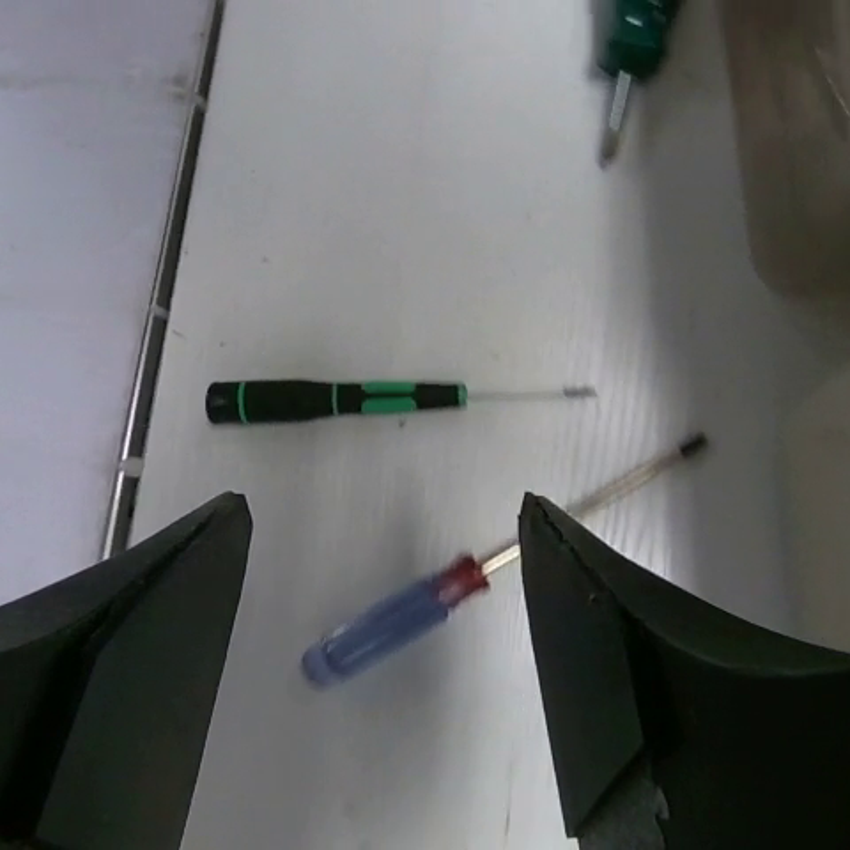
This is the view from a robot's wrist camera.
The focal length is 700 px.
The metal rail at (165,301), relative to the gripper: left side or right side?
Left.
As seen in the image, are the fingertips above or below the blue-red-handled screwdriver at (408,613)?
In the image, the fingertips are above the blue-red-handled screwdriver at (408,613).
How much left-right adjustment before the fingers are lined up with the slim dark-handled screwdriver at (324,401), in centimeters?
From here, 2.7 cm left.
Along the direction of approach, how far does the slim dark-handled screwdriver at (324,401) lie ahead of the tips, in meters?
It's 0.094 m.
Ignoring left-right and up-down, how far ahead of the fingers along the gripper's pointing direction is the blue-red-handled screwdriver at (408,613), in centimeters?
Approximately 2.6 cm.
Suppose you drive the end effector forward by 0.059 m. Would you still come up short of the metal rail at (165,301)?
yes
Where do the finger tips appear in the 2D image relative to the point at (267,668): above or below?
The finger tips appear above the point at (267,668) in the 2D image.
